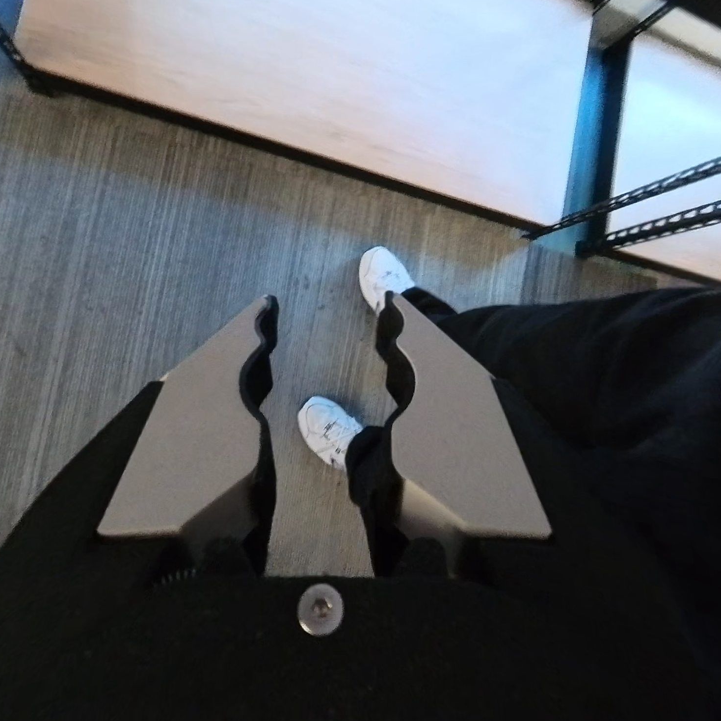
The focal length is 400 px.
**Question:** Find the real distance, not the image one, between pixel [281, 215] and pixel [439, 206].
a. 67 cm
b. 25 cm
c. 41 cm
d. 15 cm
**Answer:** c

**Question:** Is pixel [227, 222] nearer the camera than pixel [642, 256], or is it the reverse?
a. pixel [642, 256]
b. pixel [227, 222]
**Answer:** b

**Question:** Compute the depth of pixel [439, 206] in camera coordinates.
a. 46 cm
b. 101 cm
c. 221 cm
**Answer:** b

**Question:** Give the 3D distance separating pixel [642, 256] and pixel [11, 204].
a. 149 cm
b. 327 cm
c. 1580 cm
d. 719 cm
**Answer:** a

